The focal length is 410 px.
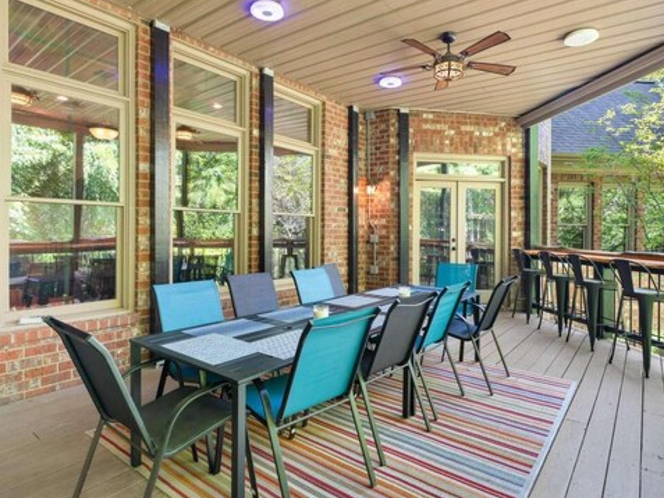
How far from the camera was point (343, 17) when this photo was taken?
3.31m

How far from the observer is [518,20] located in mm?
3239

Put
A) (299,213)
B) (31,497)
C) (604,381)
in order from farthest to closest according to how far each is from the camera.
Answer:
1. (299,213)
2. (604,381)
3. (31,497)

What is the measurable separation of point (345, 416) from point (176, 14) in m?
3.42

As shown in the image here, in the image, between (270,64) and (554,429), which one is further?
(270,64)

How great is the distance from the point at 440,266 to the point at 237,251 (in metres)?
2.25

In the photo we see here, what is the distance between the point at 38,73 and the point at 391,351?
3.12m

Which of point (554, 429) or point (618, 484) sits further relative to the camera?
point (554, 429)

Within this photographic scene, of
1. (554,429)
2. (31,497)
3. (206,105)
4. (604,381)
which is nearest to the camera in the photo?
(31,497)

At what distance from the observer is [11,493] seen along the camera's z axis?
1951mm

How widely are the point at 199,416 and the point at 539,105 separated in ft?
18.9

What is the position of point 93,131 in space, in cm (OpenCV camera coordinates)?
(-192, -95, 326)

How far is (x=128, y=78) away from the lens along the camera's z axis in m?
3.39

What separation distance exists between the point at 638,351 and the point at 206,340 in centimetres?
440

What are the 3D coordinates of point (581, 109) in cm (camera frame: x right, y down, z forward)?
(623, -350, 995)

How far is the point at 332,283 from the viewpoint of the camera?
12.5ft

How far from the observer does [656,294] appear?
3592 mm

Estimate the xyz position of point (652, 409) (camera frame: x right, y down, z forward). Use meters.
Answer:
(2.24, 1.12, 2.87)

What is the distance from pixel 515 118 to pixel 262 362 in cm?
585

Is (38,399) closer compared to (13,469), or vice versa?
(13,469)

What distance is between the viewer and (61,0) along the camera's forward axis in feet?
9.66

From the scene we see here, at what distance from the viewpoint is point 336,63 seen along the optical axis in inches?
169

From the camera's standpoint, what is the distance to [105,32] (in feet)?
10.8
